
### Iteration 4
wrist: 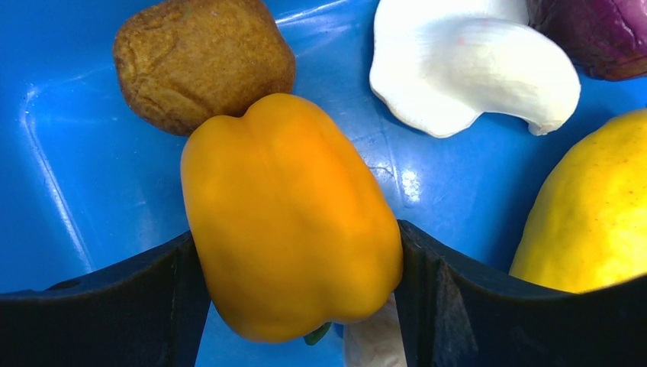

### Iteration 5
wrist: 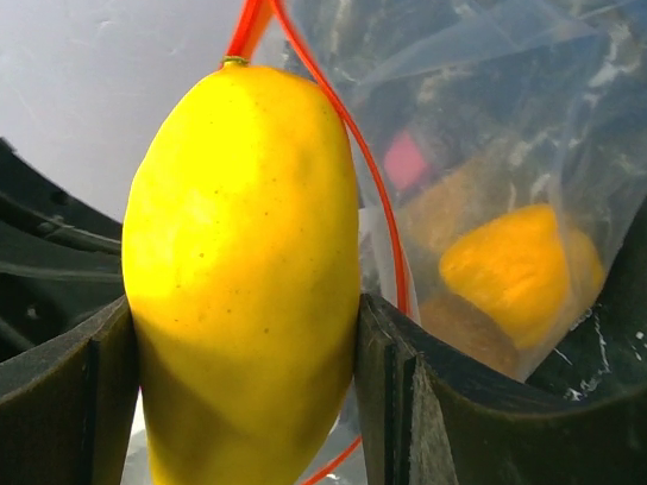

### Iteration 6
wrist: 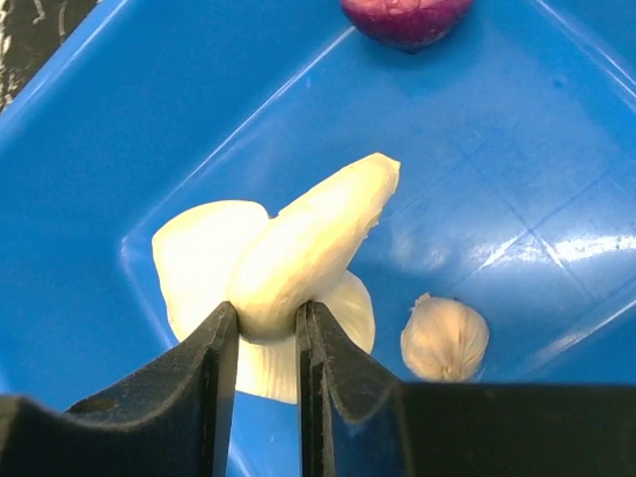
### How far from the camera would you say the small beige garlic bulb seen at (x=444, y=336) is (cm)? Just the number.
25.5

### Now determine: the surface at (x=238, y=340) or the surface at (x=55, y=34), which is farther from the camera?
surface at (x=55, y=34)

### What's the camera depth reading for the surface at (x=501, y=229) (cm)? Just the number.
29.0

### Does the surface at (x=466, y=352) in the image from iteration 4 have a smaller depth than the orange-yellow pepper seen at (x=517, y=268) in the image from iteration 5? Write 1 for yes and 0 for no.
1

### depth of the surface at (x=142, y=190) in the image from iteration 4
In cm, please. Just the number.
15.6

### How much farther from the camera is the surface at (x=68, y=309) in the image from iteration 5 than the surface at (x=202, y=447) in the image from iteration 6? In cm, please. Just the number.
9.2

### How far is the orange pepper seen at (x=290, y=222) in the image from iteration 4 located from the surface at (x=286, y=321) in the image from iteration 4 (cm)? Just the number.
3.2

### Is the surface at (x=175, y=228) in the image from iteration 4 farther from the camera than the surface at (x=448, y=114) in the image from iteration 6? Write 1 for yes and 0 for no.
0

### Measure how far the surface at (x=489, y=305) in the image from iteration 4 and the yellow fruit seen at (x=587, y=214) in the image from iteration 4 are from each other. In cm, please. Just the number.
10.6

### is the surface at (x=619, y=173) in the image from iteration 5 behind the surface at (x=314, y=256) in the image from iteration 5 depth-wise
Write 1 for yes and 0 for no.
1

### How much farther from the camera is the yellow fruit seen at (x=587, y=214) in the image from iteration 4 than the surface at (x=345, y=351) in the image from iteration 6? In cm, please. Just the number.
3.4

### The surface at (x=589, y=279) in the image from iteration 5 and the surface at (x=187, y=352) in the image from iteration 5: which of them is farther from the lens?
surface at (x=589, y=279) in the image from iteration 5

